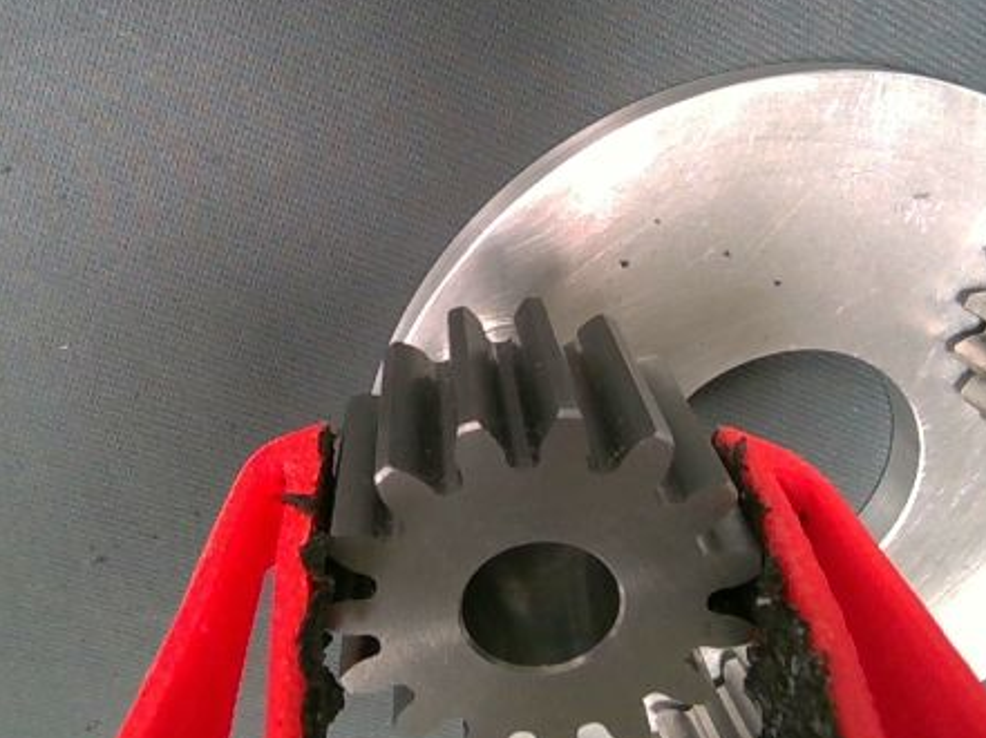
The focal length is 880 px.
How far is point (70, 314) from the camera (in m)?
0.128
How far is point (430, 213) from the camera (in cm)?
13.0
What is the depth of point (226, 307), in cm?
13.1
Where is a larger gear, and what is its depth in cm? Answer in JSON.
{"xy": [542, 524], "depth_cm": 7.7}
